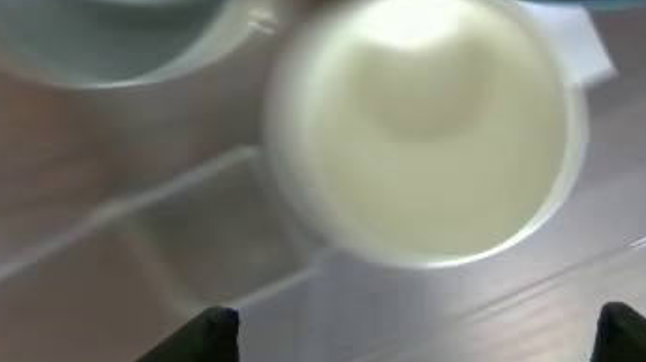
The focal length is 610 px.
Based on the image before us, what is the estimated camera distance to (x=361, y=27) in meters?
0.154

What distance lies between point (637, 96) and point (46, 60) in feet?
0.812

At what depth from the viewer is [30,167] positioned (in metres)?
0.321

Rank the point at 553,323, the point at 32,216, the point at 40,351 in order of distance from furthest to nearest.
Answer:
the point at 40,351
the point at 32,216
the point at 553,323

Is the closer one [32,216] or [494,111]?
[494,111]

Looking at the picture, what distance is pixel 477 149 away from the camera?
16.9 centimetres

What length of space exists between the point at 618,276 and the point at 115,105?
26.0cm

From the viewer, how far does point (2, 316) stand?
1.143 feet

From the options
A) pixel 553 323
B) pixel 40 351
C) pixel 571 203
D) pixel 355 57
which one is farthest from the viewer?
pixel 40 351

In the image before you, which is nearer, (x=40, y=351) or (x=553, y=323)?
(x=553, y=323)

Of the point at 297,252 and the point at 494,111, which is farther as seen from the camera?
the point at 297,252

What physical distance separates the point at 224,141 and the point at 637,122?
196 millimetres

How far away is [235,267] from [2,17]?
0.152 meters

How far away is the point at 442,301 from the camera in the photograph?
0.310 meters

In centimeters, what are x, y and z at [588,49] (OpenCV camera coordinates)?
(11.9, -5.9, 25.7)

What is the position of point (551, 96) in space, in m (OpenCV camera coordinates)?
(0.060, -0.022, 0.152)

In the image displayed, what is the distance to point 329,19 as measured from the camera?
154 millimetres

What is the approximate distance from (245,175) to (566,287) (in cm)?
16.8

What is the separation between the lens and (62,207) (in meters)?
0.325

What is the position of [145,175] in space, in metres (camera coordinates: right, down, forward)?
(-0.085, -0.004, 0.312)

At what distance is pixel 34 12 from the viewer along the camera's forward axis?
0.249 meters

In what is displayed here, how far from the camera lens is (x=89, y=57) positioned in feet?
0.792

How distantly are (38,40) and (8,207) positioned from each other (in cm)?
12.1
